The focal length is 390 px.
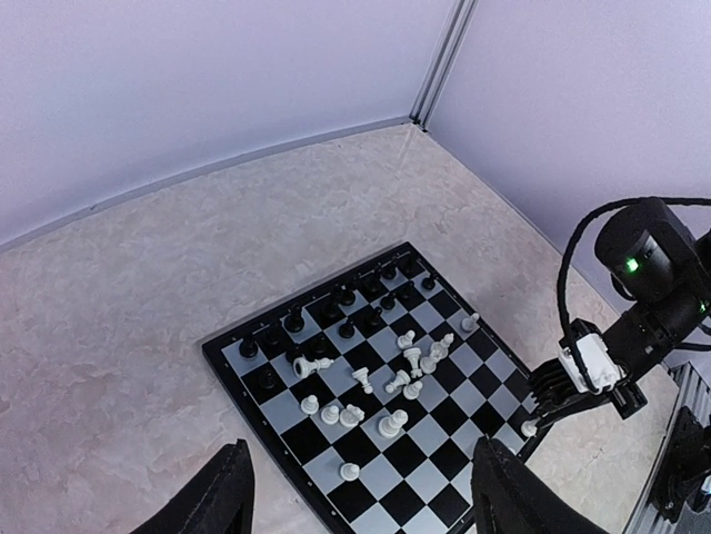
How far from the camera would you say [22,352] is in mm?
289

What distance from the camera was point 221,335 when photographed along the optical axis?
355 mm

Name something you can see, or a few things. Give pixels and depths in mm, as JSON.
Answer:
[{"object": "board", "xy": [218, 359], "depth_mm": 340}]

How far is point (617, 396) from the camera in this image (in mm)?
268

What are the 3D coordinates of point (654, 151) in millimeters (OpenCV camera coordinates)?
(466, -181, 472)

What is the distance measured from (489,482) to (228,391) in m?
0.292

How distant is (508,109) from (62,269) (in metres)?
0.737

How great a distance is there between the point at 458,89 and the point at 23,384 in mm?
826

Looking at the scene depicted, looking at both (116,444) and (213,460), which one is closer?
(213,460)

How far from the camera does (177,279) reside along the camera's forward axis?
0.395 m

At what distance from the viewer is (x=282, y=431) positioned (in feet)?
1.026

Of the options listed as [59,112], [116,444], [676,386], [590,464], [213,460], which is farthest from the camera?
[676,386]

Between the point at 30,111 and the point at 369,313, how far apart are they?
0.445 m

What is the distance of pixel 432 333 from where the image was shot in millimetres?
416

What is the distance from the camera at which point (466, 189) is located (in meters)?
0.637

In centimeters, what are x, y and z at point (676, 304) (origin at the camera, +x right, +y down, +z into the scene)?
(26.1, 3.0, 24.6)

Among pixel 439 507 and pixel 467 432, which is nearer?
pixel 439 507

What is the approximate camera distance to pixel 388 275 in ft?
1.460
